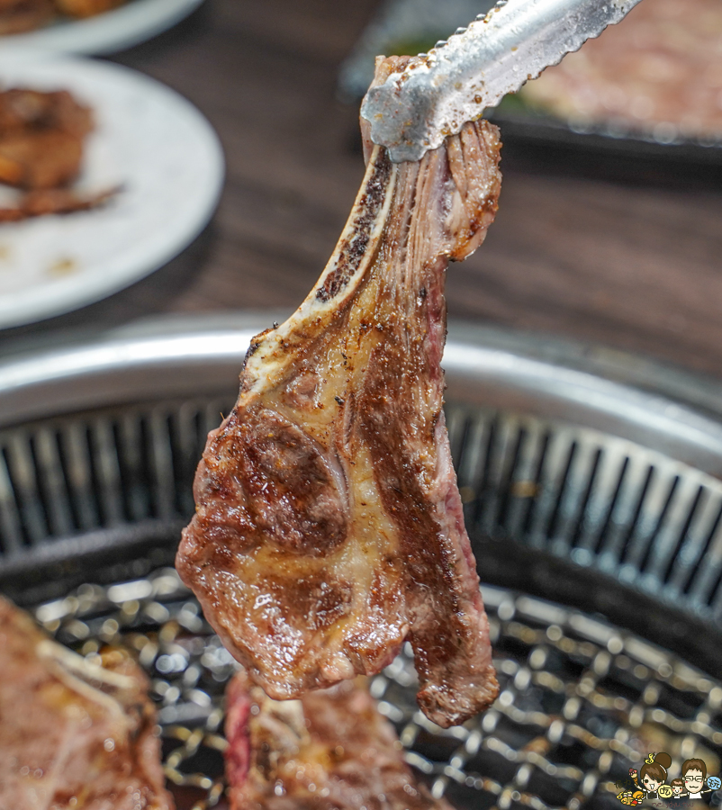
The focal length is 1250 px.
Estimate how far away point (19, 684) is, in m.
0.33
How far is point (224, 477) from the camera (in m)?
0.28
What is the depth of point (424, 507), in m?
0.27
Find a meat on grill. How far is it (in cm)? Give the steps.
Position in the image: (356, 455)
Edge pixels: (316, 685), (392, 59)
Apparent size = √((392 − 316)² + (685 − 59)²) = 631 px
Actual size ≈ 14.0 cm
Depth = focal length × actual size / apparent size = 1250 × 14.0 / 631 = 27.7 cm
